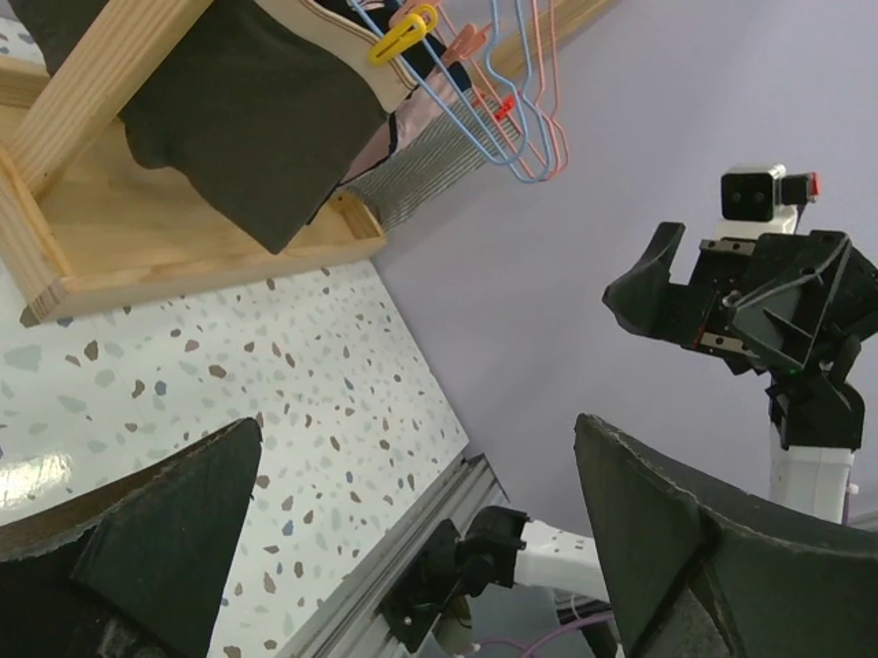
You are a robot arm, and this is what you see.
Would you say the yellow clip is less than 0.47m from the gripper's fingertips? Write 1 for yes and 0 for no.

1

